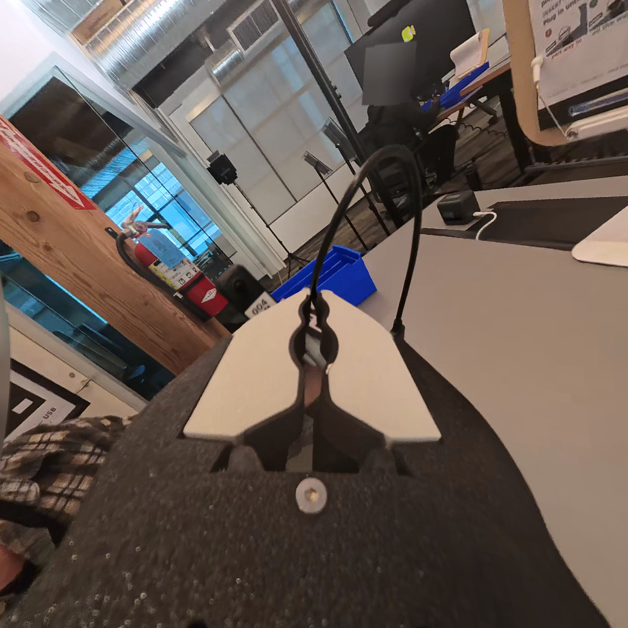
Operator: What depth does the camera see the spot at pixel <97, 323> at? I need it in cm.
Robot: 355.1 centimetres or so.
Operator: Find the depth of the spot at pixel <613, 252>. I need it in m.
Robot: 0.327 metres.
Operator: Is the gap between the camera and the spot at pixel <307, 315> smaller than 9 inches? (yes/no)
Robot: Yes.
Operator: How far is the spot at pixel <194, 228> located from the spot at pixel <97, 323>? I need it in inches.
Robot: They're about 84.9 inches apart.
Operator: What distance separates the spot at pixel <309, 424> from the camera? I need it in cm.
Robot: About 42.3 centimetres.
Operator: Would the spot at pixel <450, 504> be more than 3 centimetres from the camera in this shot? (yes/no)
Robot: Yes.
